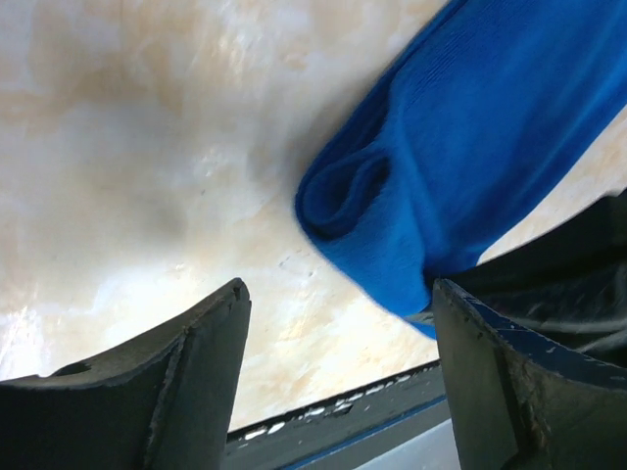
Roughly how far is the surface at (45, 166) from the surface at (325, 188) in the actual scene? Tell me briefly. Answer: They're about 9.8 cm apart.
Roughly how far is the surface at (40, 252) from the surface at (421, 214) in the actual scene? Tell me briefly. Answer: They're about 15.8 cm apart.
Roughly how far is the surface at (380, 56) from the surface at (30, 142) in the actual scene? Tell me briefly. Answer: They're about 12.0 cm apart.
Identify the one closer to the camera: the surface at (325, 188) or the surface at (421, 214). Tell me briefly. Answer: The nearer one is the surface at (325, 188).
How far away from the viewer does the surface at (435, 77) sit? Tell me briefly. Answer: About 17.8 cm.
What depth would a depth sensor at the camera report for the surface at (45, 166)? Tell me briefly. Answer: Looks like 12.6 cm.
Distance of the surface at (380, 56) from camera < 30 cm? Answer: Yes.
